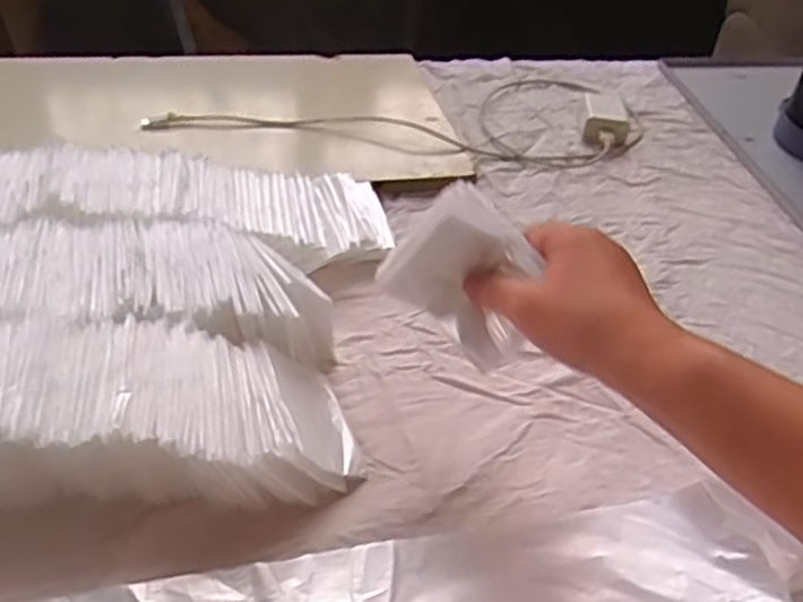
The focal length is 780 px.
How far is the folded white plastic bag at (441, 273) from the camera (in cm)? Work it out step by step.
Edge pixels: (396, 245), (521, 345)
Physical size ≈ 8.9 cm
Size in pixels = √((521 - 396)² + (345 - 245)²) = 160 px
Distance from the camera = focal length · physical size / size in pixels = 780 · 8.9 / 160 = 43.4 cm
